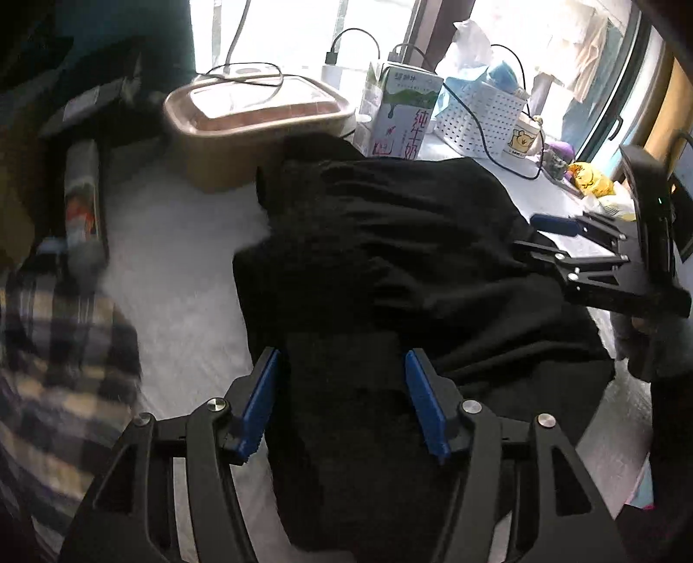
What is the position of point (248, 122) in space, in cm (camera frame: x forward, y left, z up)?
(15.7, 6.9, 11.9)

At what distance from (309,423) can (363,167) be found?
16.8 centimetres

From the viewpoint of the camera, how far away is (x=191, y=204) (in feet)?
0.583

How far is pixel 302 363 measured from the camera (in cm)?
11.3

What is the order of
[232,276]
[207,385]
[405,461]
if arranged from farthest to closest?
[232,276]
[207,385]
[405,461]

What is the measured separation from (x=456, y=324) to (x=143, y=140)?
37.7 cm

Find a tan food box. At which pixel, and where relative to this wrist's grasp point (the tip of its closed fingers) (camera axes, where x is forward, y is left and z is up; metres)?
(256, 126), offset (0.022, 0.060, 0.145)

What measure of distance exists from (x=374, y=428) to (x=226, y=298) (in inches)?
4.17

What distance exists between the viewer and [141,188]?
0.179m

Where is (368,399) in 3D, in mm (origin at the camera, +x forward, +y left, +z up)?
(108, -11, -49)

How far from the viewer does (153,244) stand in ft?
0.501

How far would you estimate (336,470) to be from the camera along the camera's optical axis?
9.1 cm

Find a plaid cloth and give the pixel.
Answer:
(61,347)

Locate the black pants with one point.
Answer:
(390, 260)

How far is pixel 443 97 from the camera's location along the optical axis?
0.280m

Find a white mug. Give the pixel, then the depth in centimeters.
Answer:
(522, 139), 30.8 centimeters

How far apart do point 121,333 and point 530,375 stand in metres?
0.237

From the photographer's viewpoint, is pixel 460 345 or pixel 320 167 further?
pixel 320 167

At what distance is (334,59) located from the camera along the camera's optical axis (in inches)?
8.92

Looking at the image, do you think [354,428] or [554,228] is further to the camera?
[554,228]

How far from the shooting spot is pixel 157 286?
13.8cm
